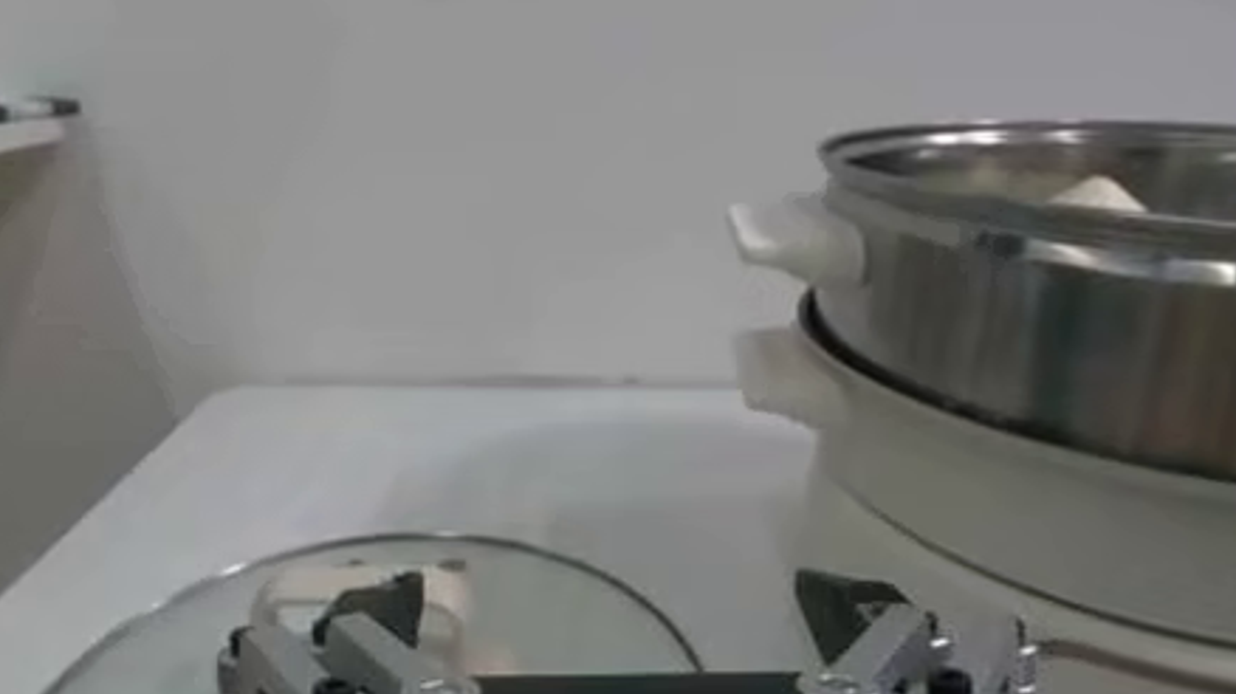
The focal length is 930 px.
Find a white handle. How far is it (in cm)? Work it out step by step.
Position in the image: (791, 235)
Endpoints: (735, 239), (862, 239)
Apparent size = 862 - 735 = 127 px
Actual size: about 4.6 cm
Depth = focal length * actual size / apparent size = 930 * 4.6 / 127 = 33.7 cm
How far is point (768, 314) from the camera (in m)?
0.697
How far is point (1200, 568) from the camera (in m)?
0.276
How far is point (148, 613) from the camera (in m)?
0.451
